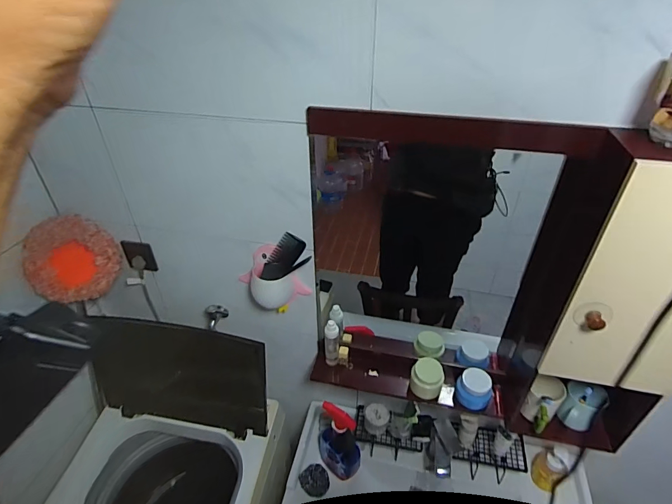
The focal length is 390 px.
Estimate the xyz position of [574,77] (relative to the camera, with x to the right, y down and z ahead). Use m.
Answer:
(0.367, -0.269, 0.604)

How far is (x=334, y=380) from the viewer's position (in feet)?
3.893

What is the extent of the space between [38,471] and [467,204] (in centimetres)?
164.3

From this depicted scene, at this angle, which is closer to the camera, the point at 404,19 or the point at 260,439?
the point at 404,19

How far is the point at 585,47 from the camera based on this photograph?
58.3 centimetres

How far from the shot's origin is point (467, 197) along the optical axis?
4.528 ft

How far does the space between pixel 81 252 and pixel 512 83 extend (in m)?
1.130

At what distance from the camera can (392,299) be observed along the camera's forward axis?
70.89 inches

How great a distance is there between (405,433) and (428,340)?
0.323m

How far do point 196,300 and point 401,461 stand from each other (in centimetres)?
81.3

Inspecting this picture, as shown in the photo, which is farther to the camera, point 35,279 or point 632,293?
point 35,279

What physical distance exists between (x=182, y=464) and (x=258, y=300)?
3.655 ft

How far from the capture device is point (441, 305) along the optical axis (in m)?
1.787

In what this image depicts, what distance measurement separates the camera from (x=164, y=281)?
1.174 m

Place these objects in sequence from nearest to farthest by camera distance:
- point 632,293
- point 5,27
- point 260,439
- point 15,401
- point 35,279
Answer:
point 5,27
point 15,401
point 632,293
point 35,279
point 260,439

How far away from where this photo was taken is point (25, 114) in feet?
0.427

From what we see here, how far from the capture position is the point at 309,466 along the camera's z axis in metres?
1.174

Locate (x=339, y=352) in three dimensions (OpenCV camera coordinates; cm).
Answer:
(0.9, 28.2, 109.8)

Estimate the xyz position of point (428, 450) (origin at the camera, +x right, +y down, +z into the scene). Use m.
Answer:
(0.284, 0.608, 1.205)

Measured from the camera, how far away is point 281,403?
1.287 meters

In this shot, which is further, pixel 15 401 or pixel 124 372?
pixel 124 372

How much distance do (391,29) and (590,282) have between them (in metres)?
0.522

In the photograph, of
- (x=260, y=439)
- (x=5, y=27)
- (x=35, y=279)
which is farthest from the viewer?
(x=260, y=439)
